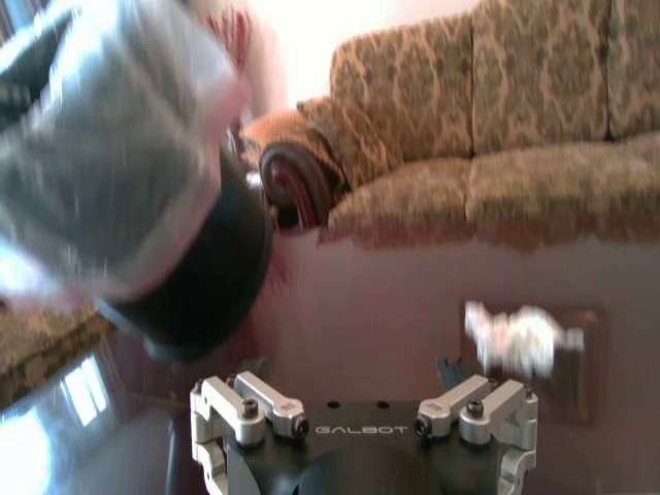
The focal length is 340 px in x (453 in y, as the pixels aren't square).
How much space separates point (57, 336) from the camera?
0.926 metres

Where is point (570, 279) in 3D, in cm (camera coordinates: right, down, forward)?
(38.0, 3.3, 53.2)

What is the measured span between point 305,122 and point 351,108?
0.232 m

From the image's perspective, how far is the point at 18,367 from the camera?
0.840 m

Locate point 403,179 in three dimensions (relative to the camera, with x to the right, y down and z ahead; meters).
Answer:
(0.300, -0.231, 1.427)

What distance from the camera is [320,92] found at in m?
2.300

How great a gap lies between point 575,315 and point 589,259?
163 mm

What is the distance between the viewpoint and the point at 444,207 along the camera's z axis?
3.989 ft

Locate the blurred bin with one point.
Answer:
(186,279)

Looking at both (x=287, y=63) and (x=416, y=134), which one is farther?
(x=287, y=63)

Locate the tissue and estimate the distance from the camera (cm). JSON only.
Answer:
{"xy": [515, 338], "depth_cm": 40.9}

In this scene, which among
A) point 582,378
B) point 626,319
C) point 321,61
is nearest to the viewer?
point 582,378

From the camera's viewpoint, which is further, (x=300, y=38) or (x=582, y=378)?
(x=300, y=38)

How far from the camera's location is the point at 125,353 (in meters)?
0.597

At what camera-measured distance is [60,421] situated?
473 millimetres

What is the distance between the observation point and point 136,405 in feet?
1.549

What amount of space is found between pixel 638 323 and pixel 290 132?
1.325 meters

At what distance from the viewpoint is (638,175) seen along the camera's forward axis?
1017 millimetres

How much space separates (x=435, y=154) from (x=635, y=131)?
81.9 cm
